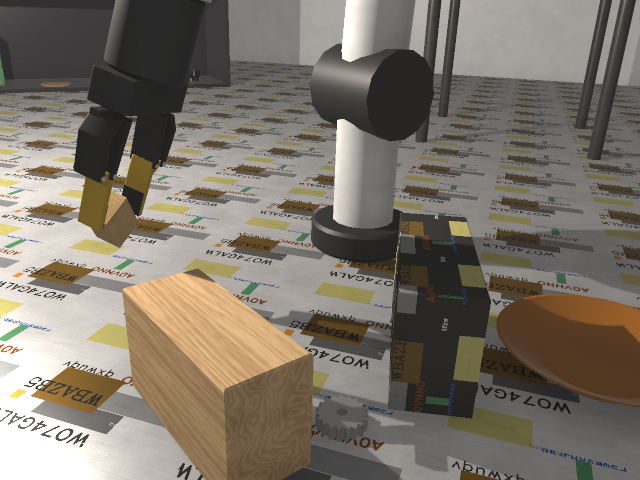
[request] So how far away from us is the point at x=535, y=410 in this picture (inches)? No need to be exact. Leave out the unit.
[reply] 18
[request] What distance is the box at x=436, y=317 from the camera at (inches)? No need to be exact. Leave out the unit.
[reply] 16
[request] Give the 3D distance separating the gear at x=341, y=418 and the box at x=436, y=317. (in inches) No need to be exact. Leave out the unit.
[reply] 4
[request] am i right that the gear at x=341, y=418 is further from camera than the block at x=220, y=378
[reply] yes
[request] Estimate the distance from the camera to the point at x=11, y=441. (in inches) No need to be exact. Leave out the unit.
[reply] 16
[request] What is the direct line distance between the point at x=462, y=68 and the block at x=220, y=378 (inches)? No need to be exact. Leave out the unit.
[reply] 109
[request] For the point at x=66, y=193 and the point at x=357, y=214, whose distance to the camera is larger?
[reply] point at x=66, y=193
